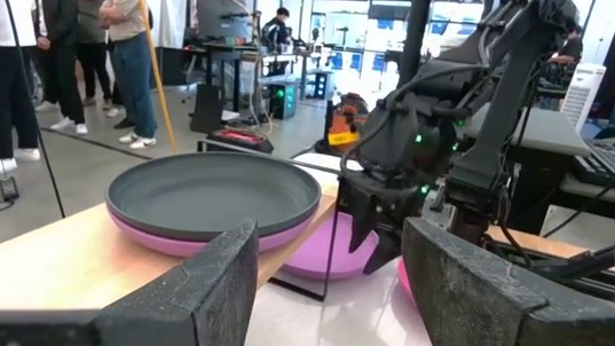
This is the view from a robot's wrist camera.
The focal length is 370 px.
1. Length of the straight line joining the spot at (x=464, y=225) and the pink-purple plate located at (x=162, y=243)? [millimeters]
about 502 millimeters
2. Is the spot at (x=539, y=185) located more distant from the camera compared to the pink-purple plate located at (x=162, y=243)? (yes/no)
yes
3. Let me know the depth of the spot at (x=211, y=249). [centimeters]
about 8.4 centimeters
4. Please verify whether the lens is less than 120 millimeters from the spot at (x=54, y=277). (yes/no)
no
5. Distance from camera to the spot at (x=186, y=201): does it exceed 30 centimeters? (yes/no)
yes
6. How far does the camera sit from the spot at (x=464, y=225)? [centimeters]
about 61.7 centimeters
